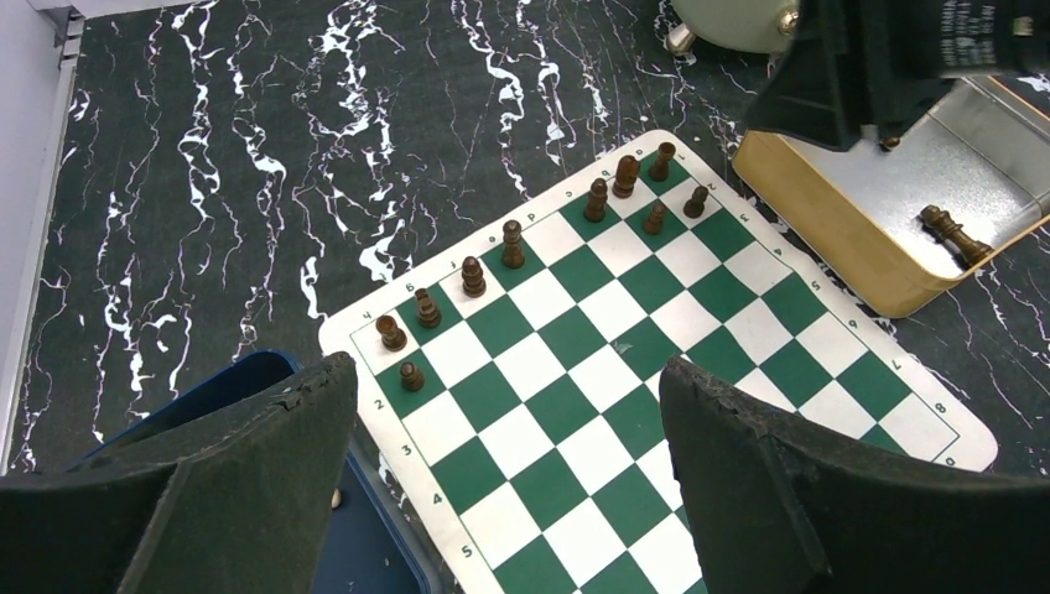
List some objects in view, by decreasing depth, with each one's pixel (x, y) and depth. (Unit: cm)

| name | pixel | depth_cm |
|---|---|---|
| brown wooden chess piece | [659, 171] | 42.9 |
| brown wooden chess piece | [694, 208] | 41.4 |
| brown wooden chess piece | [594, 209] | 40.9 |
| brown wooden chess piece | [653, 224] | 40.6 |
| brown wooden chess piece | [627, 172] | 40.5 |
| brown wooden chess piece | [513, 254] | 39.0 |
| brown wooden chess piece | [972, 251] | 38.9 |
| brown wooden chess piece | [474, 285] | 38.3 |
| brown wooden chess piece | [429, 314] | 36.8 |
| brown wooden chess piece | [394, 338] | 36.7 |
| green white chessboard | [509, 378] | 36.7 |
| tan tray | [858, 213] | 35.6 |
| brown wooden chess piece | [412, 378] | 35.4 |
| blue plastic bin | [365, 550] | 32.1 |

